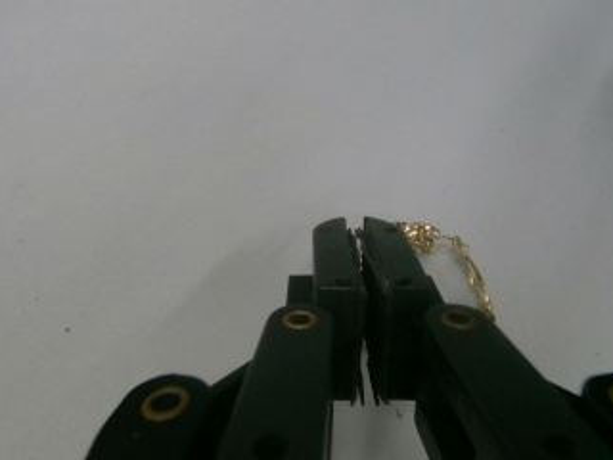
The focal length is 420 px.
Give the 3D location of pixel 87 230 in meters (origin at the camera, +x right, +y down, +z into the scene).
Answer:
(-0.072, 0.000, 0.137)

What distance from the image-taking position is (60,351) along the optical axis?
11.9cm

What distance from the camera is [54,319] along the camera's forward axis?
12.4cm

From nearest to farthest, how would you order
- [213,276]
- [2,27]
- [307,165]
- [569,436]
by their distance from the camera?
[569,436] → [213,276] → [307,165] → [2,27]

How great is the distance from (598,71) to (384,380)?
17.7cm

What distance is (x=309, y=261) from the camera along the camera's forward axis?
13.3cm

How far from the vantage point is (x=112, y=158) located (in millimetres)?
151

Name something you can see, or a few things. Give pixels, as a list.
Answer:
- chain (474,269)

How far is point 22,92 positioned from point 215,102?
0.08 m

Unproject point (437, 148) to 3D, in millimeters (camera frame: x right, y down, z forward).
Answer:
(49, -31, 156)

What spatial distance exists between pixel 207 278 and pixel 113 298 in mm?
29

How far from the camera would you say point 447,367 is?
0.201 ft

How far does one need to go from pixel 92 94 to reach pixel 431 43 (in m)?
0.14

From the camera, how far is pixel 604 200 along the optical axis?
14.6cm

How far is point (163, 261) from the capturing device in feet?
0.43

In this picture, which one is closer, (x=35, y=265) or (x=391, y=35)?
(x=35, y=265)

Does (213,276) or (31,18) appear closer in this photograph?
(213,276)

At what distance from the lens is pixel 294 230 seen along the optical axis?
0.14 m
